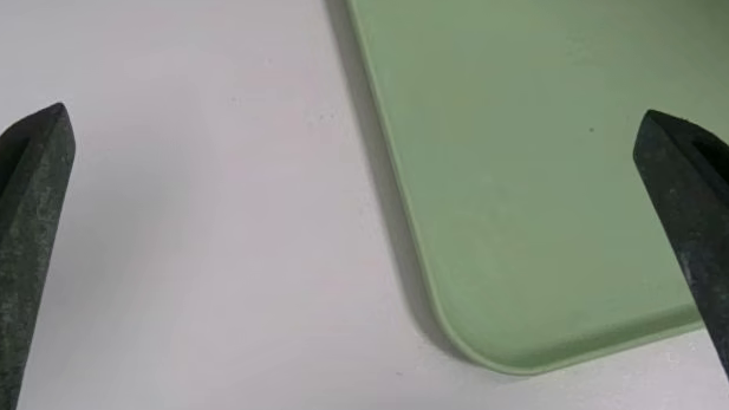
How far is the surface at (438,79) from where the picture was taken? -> 0.320 metres
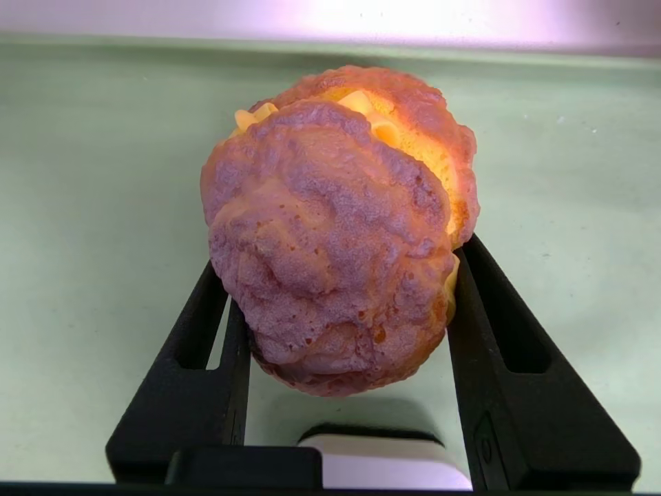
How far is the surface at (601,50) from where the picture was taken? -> 0.142 metres
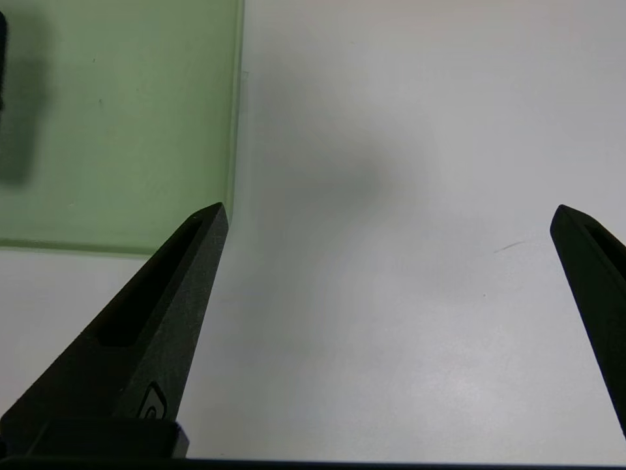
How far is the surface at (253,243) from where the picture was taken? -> 0.315 metres
